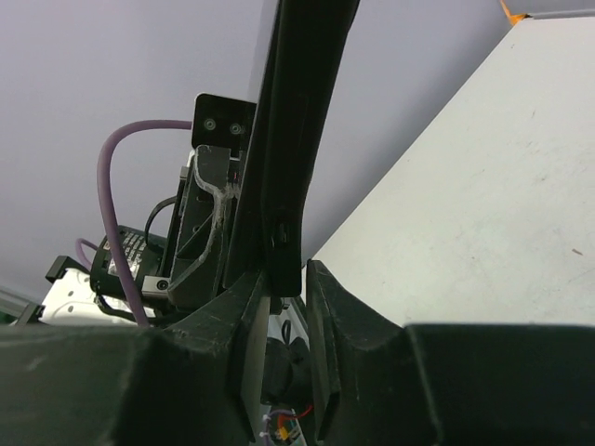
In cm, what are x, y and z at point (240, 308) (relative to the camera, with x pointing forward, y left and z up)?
(9.4, 1.4, -2.2)

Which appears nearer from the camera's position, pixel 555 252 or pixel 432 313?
pixel 555 252

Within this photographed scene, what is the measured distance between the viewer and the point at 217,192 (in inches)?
6.73

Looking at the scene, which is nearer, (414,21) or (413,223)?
(413,223)

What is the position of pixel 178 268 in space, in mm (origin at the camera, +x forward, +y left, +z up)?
(185, 59, -23)

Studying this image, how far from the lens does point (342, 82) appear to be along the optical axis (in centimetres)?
70.9

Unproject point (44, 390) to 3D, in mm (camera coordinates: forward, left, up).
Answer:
(30, 21, -14)

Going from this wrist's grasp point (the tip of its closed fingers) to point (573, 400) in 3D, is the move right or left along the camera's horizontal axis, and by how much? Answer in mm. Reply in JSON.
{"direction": "right", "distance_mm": 26}

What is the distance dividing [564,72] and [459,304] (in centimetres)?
41.0

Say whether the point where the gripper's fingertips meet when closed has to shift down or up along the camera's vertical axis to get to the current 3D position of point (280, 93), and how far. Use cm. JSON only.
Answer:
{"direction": "up", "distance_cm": 5.1}

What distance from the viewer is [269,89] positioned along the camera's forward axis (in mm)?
95

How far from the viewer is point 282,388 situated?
1.762ft

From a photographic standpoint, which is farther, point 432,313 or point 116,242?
point 432,313

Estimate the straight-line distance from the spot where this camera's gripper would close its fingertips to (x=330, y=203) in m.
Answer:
0.68

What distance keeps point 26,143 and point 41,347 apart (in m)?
0.70

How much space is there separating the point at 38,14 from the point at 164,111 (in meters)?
0.21

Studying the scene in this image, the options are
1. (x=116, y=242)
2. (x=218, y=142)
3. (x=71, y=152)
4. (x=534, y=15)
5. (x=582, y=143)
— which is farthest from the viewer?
(x=534, y=15)

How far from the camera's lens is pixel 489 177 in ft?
1.88

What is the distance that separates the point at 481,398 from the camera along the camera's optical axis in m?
0.03

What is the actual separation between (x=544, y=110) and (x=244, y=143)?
1.747 ft

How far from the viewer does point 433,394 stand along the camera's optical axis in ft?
0.12

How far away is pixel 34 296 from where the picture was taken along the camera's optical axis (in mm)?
692

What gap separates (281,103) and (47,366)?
0.252 feet

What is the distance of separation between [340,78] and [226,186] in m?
0.58

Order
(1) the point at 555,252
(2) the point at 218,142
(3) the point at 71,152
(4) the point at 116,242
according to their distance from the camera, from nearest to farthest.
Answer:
(4) the point at 116,242 → (2) the point at 218,142 → (1) the point at 555,252 → (3) the point at 71,152

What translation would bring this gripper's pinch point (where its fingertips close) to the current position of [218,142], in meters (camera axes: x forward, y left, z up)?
(0.111, 0.052, 0.075)

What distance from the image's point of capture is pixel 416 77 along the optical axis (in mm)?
754
